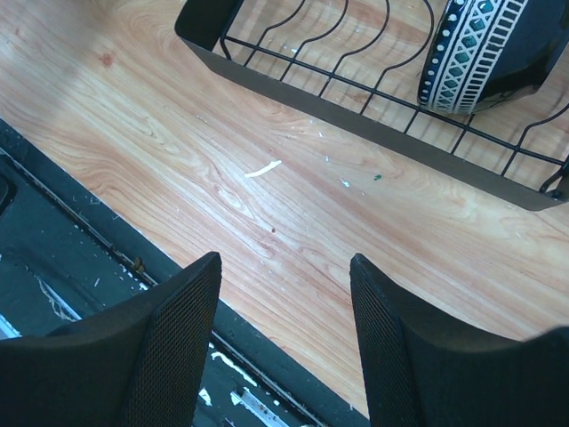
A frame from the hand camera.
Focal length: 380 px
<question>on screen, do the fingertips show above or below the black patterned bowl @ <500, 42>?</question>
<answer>below</answer>
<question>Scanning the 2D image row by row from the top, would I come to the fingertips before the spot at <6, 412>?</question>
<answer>yes</answer>
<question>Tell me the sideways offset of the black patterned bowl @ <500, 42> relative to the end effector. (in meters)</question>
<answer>0.105 m right</answer>
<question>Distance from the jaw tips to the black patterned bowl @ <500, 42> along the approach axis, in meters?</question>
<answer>about 0.104 m</answer>
